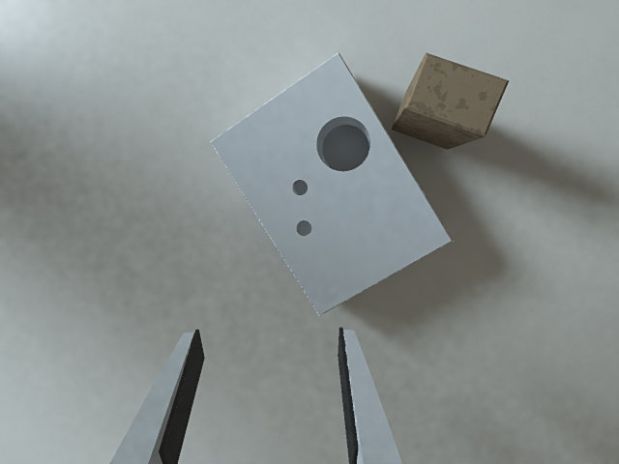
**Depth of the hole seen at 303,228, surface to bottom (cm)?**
0.4 cm

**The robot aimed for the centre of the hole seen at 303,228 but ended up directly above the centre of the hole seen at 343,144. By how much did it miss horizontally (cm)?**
3.5 cm

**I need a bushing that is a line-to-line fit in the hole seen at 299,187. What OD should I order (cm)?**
0.6 cm

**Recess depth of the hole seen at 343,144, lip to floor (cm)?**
2.3 cm

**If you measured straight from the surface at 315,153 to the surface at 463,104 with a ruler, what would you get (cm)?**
5.5 cm

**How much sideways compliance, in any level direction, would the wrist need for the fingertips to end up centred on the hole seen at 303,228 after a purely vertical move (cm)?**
2.7 cm

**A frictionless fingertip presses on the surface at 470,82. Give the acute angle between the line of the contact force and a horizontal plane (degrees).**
90 deg

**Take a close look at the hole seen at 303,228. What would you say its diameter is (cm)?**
0.6 cm

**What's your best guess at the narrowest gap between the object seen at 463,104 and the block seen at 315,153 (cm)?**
0.5 cm

